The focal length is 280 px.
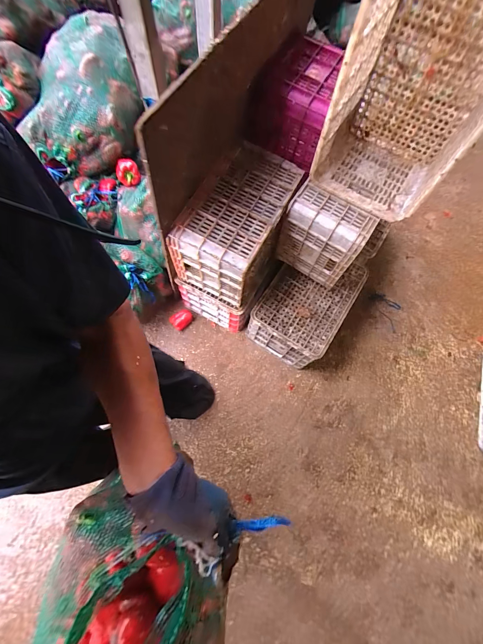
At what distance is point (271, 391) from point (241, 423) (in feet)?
0.68

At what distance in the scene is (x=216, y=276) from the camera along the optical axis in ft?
3.25

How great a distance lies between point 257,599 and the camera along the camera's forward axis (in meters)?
1.12

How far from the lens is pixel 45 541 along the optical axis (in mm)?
1144

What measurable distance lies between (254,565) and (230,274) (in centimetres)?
119.2

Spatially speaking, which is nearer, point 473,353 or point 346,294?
point 346,294

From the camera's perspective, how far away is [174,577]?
482mm

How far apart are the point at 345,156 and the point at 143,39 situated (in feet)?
2.44

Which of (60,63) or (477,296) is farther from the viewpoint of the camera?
(477,296)

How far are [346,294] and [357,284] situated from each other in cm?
7.2

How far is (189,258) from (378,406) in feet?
3.76

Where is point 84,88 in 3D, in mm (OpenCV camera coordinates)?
(-572, -848, 1016)

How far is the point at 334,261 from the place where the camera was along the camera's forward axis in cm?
103.7

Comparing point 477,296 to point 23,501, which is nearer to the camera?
point 23,501

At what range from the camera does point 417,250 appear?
1685mm

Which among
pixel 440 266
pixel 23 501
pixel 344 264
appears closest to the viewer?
pixel 344 264

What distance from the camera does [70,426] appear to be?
1.484 ft

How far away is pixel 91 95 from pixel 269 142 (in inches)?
26.53

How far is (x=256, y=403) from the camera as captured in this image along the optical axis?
135.9 centimetres

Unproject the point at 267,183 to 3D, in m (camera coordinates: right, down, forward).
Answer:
(0.090, -0.488, 0.984)

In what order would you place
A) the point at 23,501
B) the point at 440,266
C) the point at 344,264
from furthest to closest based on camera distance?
the point at 440,266
the point at 23,501
the point at 344,264

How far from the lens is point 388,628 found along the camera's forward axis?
112.1 cm

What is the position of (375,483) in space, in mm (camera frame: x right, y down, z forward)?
(615, 742, 1281)
